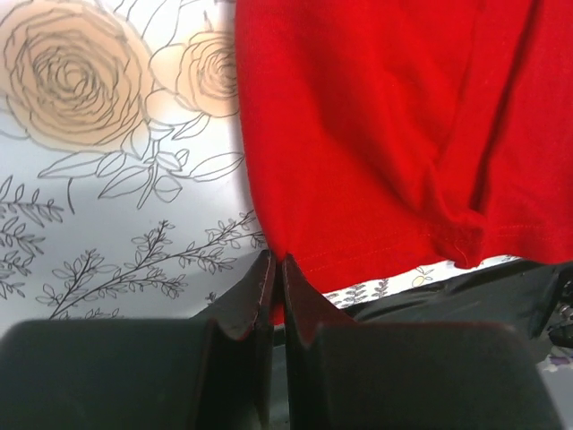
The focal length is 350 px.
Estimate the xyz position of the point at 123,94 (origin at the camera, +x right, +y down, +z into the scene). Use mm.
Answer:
(-46, -37, 103)

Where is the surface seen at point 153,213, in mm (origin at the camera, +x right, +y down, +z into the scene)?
(-44, -2, 123)

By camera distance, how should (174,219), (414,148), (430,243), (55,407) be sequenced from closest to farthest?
(55,407)
(174,219)
(414,148)
(430,243)

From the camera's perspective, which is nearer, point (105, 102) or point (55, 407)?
point (55, 407)

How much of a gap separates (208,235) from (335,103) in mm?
68

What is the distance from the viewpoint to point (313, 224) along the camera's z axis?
0.493 feet

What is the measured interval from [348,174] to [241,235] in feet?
0.17

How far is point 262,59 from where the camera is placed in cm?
11.1

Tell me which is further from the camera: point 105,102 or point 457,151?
point 457,151

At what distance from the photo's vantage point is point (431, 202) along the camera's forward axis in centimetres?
16.5

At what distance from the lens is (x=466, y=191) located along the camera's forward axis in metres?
0.18

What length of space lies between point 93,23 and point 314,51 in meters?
0.07

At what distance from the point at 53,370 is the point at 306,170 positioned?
115 millimetres

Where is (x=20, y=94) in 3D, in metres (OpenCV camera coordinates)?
(-0.070, -0.033, 0.094)

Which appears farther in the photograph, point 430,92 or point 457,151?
point 457,151

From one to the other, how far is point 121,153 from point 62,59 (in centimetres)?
2.9

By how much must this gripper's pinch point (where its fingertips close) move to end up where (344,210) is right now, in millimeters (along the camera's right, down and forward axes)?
(30, -22, 4)

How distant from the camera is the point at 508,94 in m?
0.16

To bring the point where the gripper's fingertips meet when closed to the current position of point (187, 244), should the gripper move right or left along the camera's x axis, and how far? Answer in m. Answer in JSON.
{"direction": "left", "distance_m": 0.034}

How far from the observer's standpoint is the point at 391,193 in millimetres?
158

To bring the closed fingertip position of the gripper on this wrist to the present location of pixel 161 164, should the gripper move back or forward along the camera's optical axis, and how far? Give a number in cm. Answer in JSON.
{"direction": "back", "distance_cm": 3.3}

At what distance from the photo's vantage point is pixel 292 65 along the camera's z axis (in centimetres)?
11.7

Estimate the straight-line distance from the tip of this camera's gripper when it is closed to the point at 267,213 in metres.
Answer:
0.03

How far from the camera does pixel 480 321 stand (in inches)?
10.23

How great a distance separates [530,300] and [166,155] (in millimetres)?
299

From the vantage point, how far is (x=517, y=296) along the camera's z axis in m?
0.26

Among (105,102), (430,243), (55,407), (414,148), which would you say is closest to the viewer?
(55,407)
